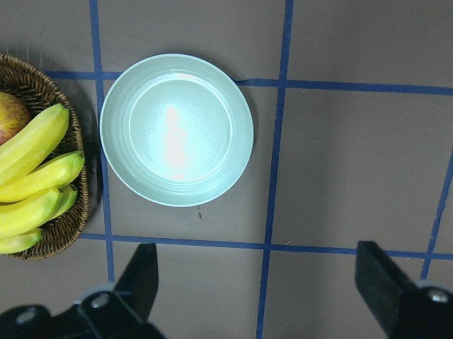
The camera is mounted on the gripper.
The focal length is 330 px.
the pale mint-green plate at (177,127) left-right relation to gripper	Left.
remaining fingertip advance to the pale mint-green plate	290 millimetres.
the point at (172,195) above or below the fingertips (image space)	Above.
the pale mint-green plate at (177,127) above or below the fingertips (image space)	Above.
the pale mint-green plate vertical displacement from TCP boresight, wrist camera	Up by 34 millimetres.
